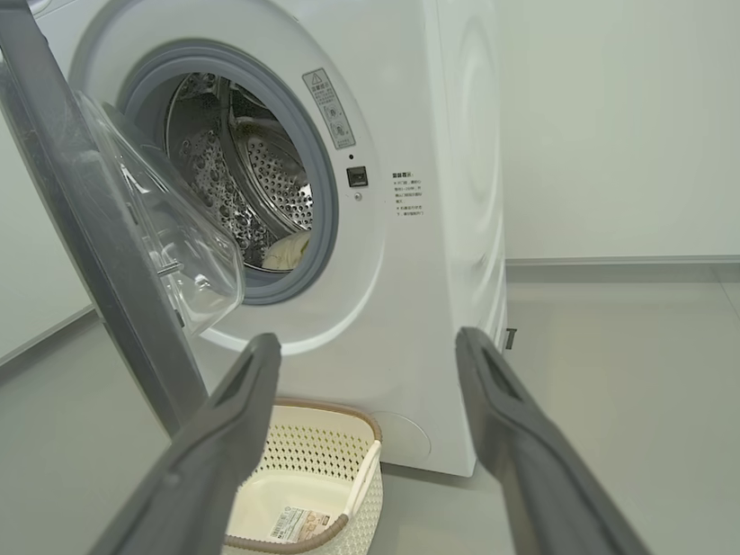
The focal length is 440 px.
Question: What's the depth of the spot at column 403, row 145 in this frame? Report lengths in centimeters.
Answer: 43

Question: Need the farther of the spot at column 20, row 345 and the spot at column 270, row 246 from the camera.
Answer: spot at column 20, row 345

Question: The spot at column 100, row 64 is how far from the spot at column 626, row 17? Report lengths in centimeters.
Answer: 90

